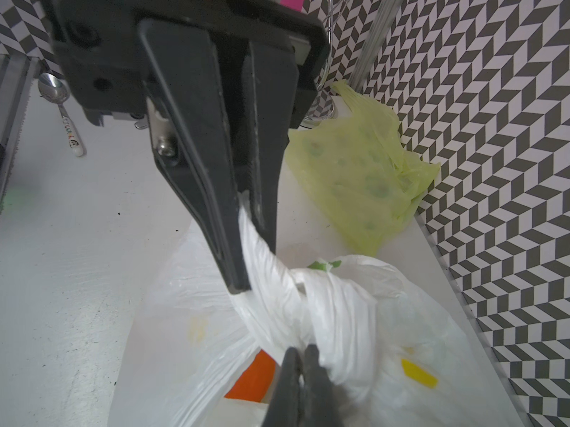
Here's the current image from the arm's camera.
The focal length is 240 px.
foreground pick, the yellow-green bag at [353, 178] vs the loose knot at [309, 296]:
The loose knot.
